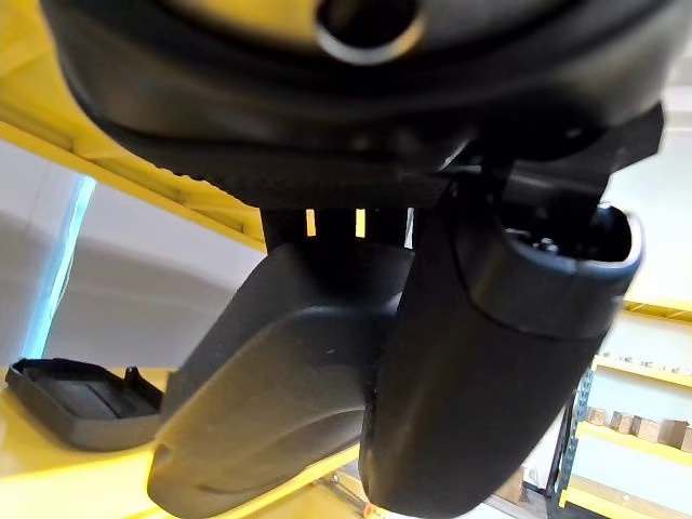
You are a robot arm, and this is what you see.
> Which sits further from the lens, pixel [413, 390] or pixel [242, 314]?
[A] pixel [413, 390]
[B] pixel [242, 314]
[B] pixel [242, 314]
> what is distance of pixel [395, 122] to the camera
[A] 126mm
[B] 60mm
[B] 60mm
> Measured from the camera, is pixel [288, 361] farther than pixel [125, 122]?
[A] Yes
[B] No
[A] Yes
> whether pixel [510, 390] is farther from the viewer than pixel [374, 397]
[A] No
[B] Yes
[A] No
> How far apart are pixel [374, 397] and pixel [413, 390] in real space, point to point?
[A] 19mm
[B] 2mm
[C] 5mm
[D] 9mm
[A] 19mm
